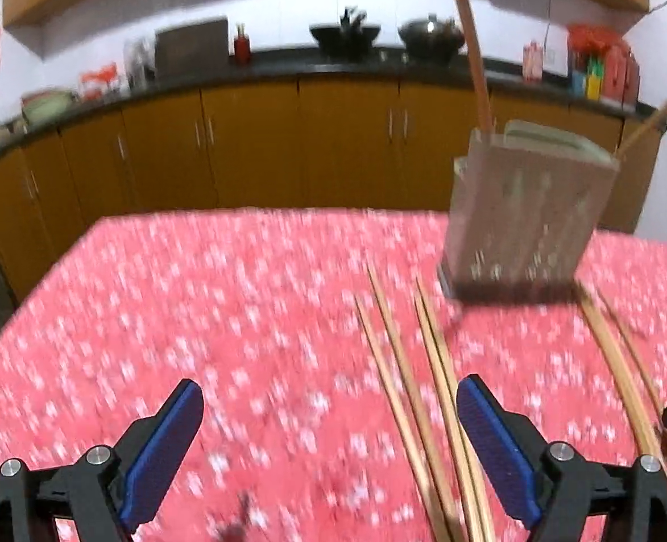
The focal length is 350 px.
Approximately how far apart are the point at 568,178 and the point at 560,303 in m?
0.128

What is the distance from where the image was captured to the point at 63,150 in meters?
1.212

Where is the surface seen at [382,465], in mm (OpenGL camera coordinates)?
(27, -107, -172)

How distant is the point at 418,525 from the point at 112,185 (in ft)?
5.511

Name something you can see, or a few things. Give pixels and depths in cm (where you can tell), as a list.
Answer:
- brown chopstick (471, 47)
- red floral tablecloth (161, 314): 27.0 cm
- perforated metal utensil holder (525, 212): 23.1 cm

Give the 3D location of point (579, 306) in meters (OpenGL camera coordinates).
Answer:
(0.235, -0.032, -0.274)

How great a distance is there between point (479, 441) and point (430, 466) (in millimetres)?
99

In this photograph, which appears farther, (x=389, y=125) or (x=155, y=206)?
(x=155, y=206)

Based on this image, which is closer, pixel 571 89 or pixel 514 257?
pixel 514 257

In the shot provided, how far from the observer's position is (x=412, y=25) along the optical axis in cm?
123.5

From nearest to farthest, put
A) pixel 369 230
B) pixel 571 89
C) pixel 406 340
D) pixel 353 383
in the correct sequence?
pixel 353 383
pixel 406 340
pixel 369 230
pixel 571 89

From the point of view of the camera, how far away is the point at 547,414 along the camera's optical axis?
0.616 feet

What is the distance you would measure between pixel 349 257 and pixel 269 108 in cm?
108.9

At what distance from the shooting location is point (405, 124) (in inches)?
49.48

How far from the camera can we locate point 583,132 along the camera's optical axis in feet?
3.992

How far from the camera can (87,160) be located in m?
1.257

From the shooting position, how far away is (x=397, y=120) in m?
1.248

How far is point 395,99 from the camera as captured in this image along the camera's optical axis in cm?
119.8
